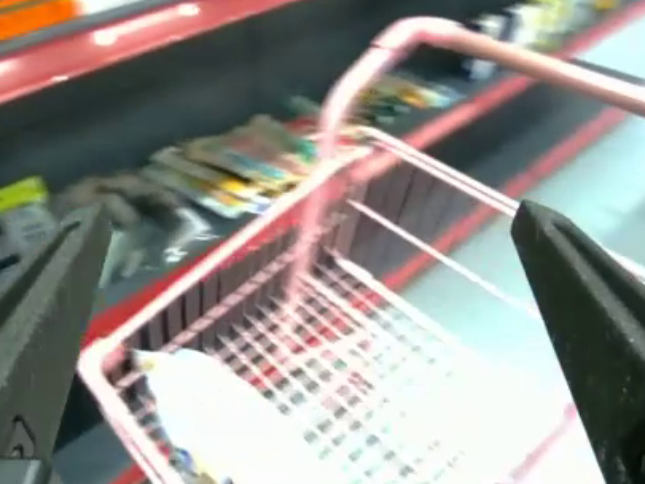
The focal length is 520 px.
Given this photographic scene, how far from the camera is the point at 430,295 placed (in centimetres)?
141.9

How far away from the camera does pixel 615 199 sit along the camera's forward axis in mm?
1763

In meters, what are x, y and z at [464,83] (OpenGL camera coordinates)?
(0.318, 0.363, -1.237)

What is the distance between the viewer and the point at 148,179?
3.140 ft

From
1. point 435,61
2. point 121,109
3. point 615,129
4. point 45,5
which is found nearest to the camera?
point 45,5

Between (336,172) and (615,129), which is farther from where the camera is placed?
(615,129)

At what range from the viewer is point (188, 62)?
0.970m

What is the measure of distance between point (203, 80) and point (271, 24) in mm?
187

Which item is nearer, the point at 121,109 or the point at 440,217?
the point at 121,109

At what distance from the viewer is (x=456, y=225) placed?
4.470 feet

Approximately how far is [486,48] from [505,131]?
1.049 metres

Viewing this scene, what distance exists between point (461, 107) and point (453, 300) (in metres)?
0.506

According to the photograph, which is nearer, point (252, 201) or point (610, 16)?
point (252, 201)

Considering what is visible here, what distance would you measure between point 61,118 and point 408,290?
0.940 metres

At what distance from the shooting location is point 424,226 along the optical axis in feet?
4.421

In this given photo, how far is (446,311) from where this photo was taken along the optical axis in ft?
4.576

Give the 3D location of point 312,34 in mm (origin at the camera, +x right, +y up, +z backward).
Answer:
(-25, 459, -1157)

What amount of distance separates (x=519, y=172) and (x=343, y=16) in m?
0.671

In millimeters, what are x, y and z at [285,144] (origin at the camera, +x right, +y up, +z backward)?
(-77, 195, -1043)

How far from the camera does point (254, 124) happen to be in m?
1.098

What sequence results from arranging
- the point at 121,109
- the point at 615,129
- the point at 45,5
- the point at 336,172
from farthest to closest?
1. the point at 615,129
2. the point at 121,109
3. the point at 336,172
4. the point at 45,5

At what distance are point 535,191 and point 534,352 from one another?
58.4cm

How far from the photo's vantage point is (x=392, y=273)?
1.292m
